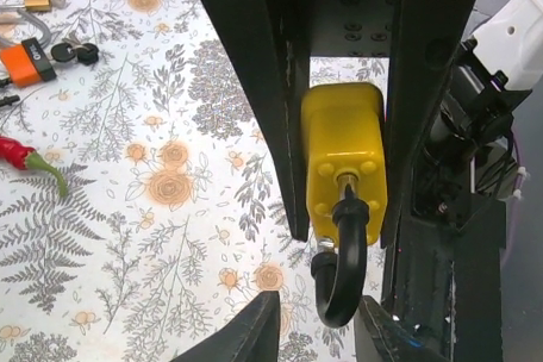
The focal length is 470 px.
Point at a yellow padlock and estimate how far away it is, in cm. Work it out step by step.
Position in the image: (342, 114)
Endpoints: (308, 166), (384, 162)
Span in pixels = √((384 - 308)² + (166 - 162)²) = 76 px
True span ≈ 2.3 cm
Depth = focal length · true span / span in pixels = 470 · 2.3 / 76 = 14.2 cm
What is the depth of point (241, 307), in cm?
44.2
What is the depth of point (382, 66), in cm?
61.6
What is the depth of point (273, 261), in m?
0.468
